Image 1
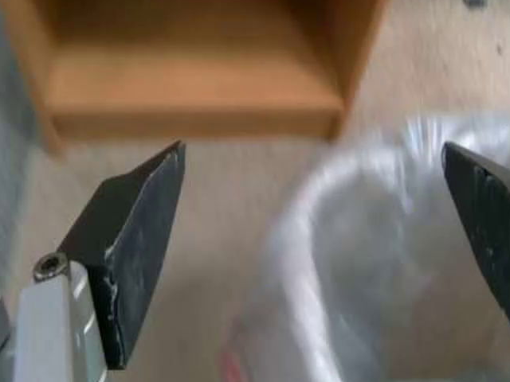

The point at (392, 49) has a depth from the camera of 643 mm.
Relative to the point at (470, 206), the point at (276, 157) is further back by 421 mm.
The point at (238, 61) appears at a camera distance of 514 mm.
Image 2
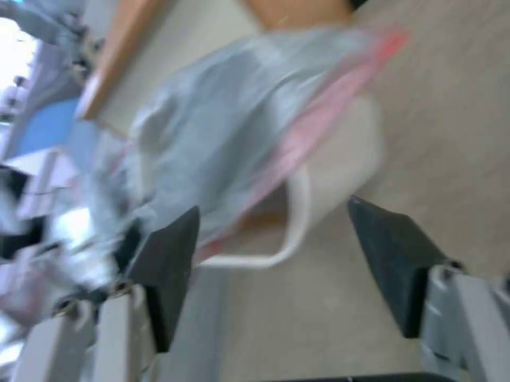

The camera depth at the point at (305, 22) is 450 mm.
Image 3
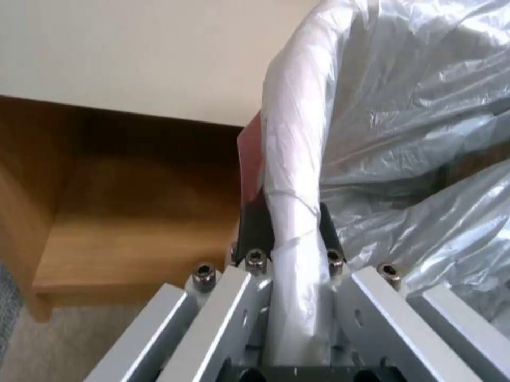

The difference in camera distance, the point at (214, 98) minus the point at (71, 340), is -162 mm.
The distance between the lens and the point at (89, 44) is 166 mm.
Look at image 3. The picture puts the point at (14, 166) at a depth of 277 mm.
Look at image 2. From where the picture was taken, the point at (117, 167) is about 901 mm away.
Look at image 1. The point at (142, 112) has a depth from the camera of 481 mm.
